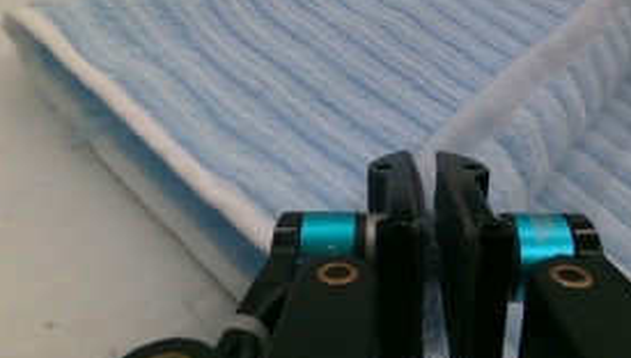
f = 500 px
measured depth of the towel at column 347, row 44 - 21.5 cm
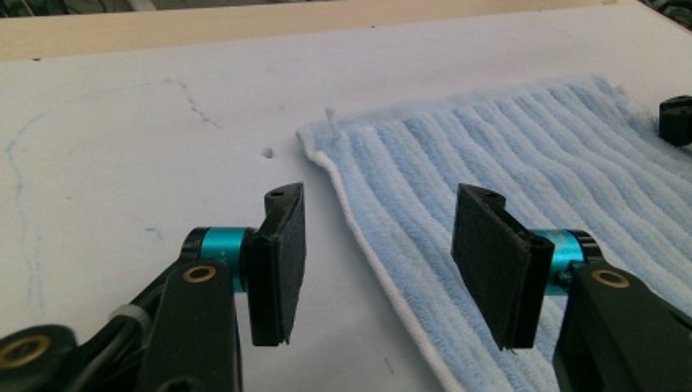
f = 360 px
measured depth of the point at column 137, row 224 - 13.3 cm
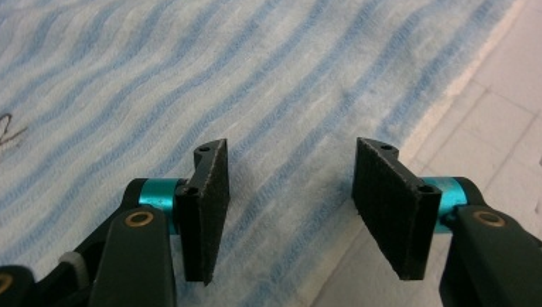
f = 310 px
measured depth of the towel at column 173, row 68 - 13.8 cm
